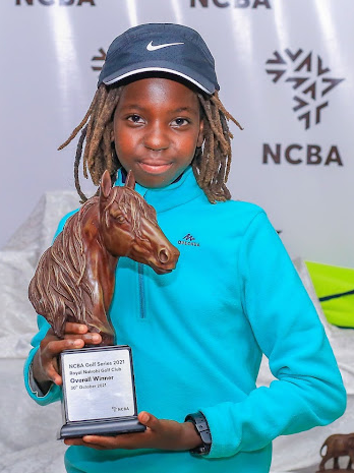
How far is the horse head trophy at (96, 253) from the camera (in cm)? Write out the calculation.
Endpoints: (153, 208), (52, 331)
Actual size ≈ 19.6 cm
Apparent size = sqrt((153 - 52)^2 + (331 - 208)^2) = 159 px
Focal length ≈ 930 px
Depth = focal length * actual size / apparent size = 930 * 19.6 / 159 = 114.6 cm
